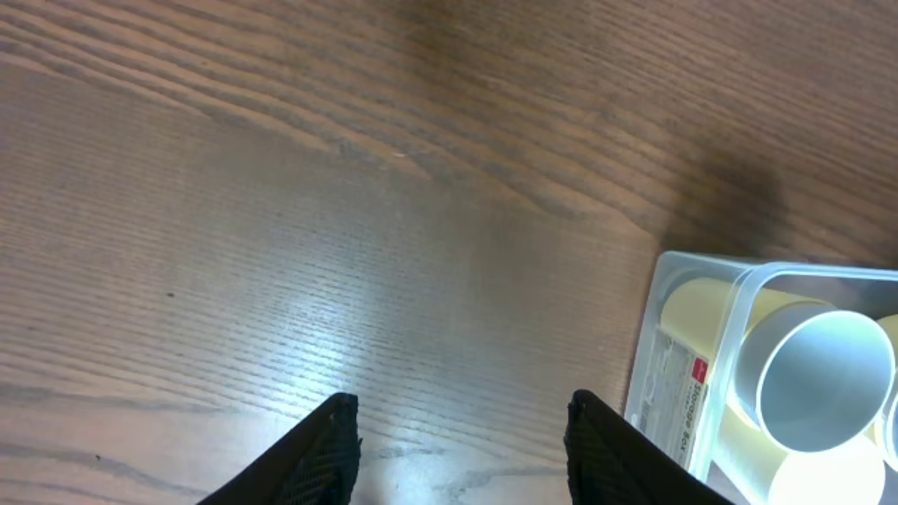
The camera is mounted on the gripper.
The forward distance from the fingertips along the approach axis to the container at (x=684, y=365) is 13.3 cm.
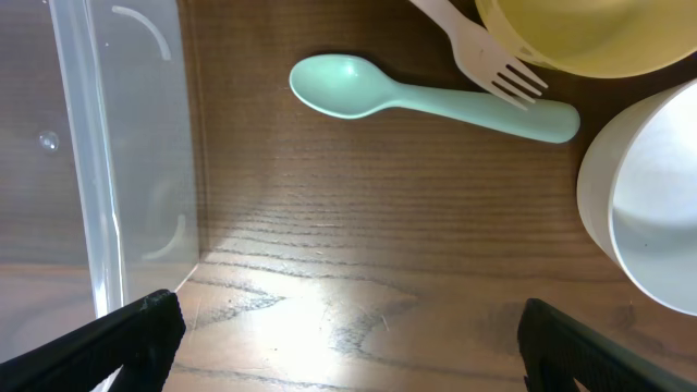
The forward distance from the fingertips along the approach axis to the pale green spoon at (x=340, y=85) is 12.6 cm.
